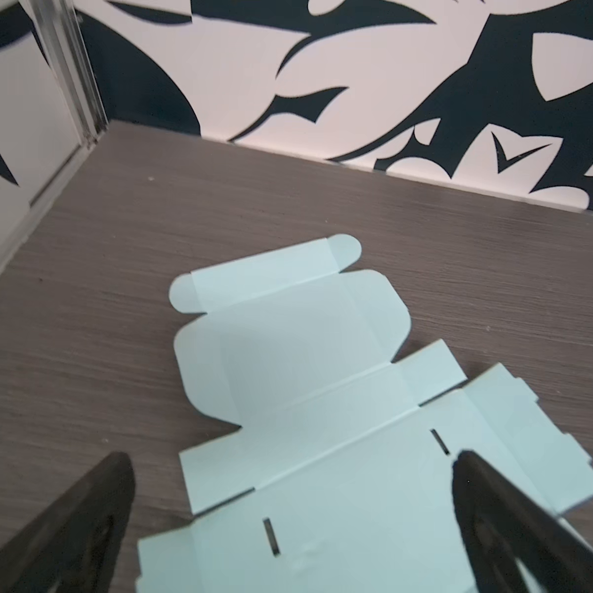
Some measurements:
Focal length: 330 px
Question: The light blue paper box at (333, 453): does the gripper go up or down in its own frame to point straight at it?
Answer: down

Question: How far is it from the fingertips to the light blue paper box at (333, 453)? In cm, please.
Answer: 17.8 centimeters

